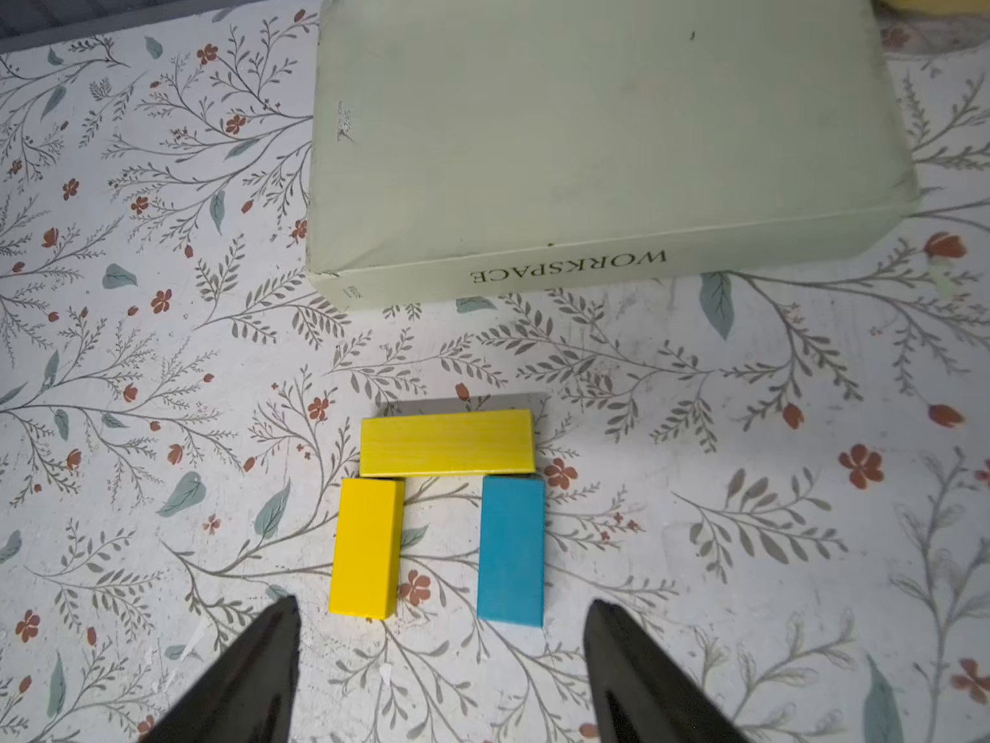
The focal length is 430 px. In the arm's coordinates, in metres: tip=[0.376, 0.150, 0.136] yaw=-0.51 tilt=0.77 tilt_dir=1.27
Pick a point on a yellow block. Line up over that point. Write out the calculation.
Yellow block: at (477, 442)
Spot straight below the gripper: (499, 571)
Gap right in the picture ≈ -0.009 m
Gap up in the picture ≈ 0.056 m
Picture right, in the arm's axes = (cos(yaw), sin(yaw)) = (cos(-0.51), sin(-0.51)) = (0.873, -0.488)
Picture up, in the arm's axes = (-sin(yaw), cos(yaw)) = (0.488, 0.873)
Move = gap right · picture right + gap up · picture up = -0.009 · (0.873, -0.488) + 0.056 · (0.488, 0.873) = (0.019, 0.053) m
Target = tip + move = (0.376, 0.150) + (0.019, 0.053) = (0.395, 0.203) m
Distance to move = √(0.019² + 0.053²) = 0.056 m
Lined up to begin with (within 0.02 m)? 0.056 ≥ 0.02, so no
